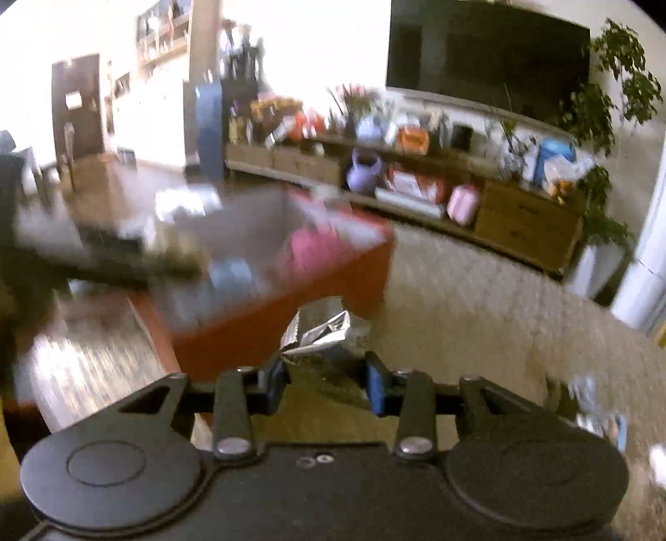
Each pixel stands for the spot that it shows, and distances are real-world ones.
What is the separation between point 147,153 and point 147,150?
0.039 metres

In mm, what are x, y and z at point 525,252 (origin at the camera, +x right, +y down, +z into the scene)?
(971, -153, 1308)

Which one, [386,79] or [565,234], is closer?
[565,234]

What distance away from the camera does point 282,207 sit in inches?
18.90

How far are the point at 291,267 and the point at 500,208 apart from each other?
4.328ft

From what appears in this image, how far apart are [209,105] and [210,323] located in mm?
2603

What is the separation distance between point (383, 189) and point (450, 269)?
52.21 inches

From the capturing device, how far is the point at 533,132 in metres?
1.221

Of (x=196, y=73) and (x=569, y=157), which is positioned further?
(x=196, y=73)

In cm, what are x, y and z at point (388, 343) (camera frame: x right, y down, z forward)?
(7.1, 7.2, 36.4)

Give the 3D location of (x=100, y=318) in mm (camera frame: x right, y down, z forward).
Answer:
(-316, 48, 344)

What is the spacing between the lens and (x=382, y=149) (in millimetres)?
1544

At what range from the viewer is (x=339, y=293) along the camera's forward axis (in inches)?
12.47

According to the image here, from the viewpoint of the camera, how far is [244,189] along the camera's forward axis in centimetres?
224.8

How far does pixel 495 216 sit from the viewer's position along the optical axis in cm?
133.6

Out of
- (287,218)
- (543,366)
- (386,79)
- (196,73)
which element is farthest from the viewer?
(196,73)

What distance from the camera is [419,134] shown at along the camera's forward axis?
140.0 cm

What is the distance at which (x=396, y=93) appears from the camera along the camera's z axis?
162.8 centimetres

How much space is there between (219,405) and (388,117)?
79.83 inches

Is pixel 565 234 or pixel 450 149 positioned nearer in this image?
pixel 565 234

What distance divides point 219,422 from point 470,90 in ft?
5.989

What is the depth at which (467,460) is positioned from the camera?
0.049 meters

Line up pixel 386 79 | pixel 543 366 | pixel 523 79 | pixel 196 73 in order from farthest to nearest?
1. pixel 196 73
2. pixel 386 79
3. pixel 523 79
4. pixel 543 366
